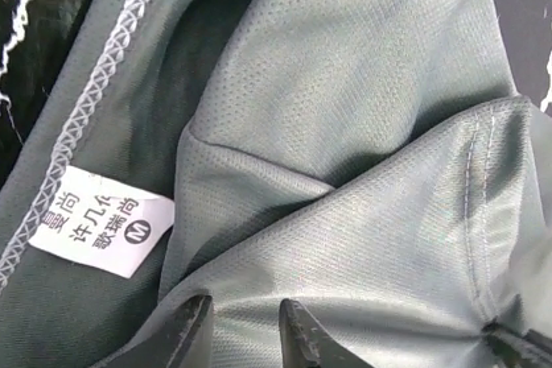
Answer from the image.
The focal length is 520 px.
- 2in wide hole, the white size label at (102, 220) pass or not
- yes
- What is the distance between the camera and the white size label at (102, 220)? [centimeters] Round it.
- 12cm
